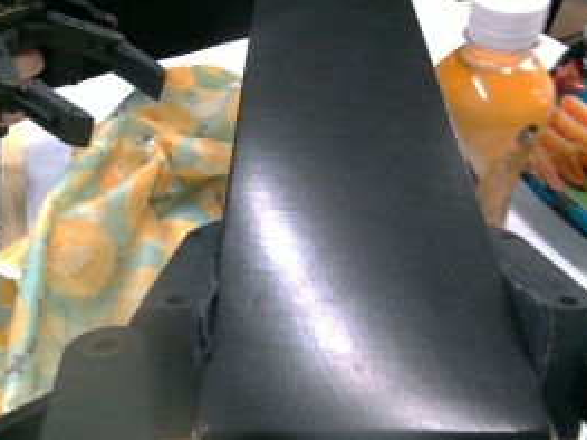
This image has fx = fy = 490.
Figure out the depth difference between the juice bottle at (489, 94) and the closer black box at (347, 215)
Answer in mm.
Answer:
118 millimetres
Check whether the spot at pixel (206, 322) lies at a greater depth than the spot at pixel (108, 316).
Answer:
no
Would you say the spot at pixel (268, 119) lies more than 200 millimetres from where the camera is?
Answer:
no
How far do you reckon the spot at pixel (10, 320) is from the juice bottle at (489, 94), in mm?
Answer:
296 millimetres
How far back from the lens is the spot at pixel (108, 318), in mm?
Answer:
285 millimetres
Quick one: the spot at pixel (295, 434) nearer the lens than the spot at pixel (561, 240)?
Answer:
yes
